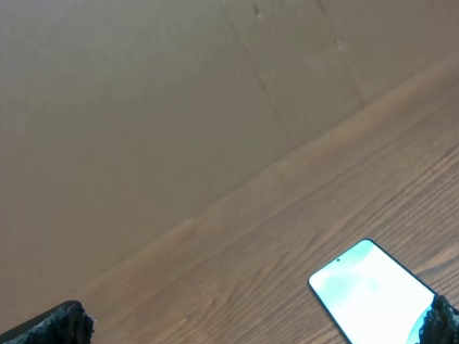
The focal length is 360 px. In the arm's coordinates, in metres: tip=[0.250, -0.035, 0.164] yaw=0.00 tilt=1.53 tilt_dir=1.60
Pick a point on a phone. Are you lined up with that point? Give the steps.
Phone: pixel (374, 297)
Going straight down, the gripper lands: below the image
Gap right in the image ≈ 0.018 m
Gap up in the image ≈ 0.145 m
Image right, in the arm's axes = (cos(yaw), sin(yaw)) = (cos(0.00), sin(0.00)) = (1.000, 0.000)
Image up, in the arm's axes = (-sin(yaw), cos(yaw)) = (0.000, 1.000)
Move = gap right · image right + gap up · image up = 0.018 · (1.000, 0.000) + 0.145 · (0.000, 1.000) = (0.018, 0.145) m
New position = tip + move = (0.250, -0.035) + (0.018, 0.145) = (0.268, 0.110) m
Length of the move = √(0.018² + 0.145²) = 0.146 m
Lined up (within 0.02 m)? 0.146 ≥ 0.02, so no
